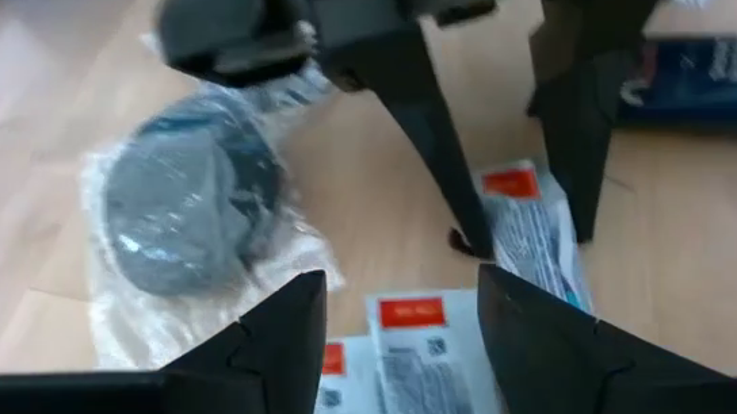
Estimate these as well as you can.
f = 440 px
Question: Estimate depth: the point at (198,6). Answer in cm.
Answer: 11.9 cm.

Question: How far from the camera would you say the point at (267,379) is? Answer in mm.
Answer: 60 mm.

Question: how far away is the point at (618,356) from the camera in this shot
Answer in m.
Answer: 0.064 m.

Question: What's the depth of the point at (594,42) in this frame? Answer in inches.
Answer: 4.7 in.

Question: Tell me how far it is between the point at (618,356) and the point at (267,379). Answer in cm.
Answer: 5.0 cm.

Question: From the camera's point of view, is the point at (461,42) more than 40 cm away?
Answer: No.

